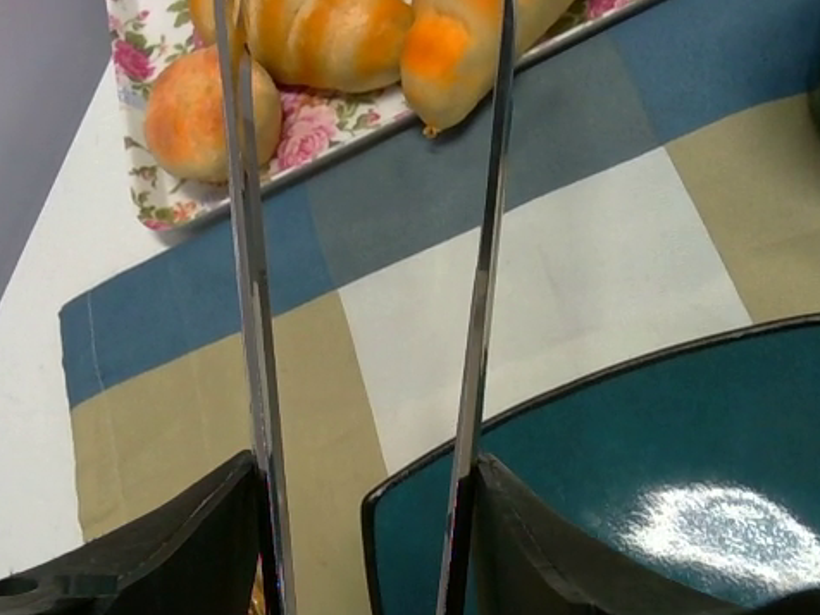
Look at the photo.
Prompt: Where in the image do you see the square teal plate, and how far from the camera (in m)?
Response: [672, 471], 0.207 m

